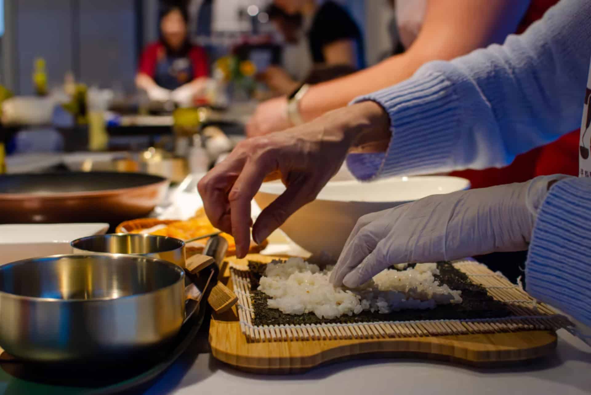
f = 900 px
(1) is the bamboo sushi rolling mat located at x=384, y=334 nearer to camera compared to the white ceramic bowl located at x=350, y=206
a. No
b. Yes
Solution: b.
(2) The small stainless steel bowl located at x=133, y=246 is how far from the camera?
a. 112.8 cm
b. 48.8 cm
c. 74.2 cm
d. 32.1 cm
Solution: c.
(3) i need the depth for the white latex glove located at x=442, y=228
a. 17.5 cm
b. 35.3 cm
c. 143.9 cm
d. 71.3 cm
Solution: d.
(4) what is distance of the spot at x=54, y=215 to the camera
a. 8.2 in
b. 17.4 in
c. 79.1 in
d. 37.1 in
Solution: d.
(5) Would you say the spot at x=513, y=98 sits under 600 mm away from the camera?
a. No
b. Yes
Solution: a.
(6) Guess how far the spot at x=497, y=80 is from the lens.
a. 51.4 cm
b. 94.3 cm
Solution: b.
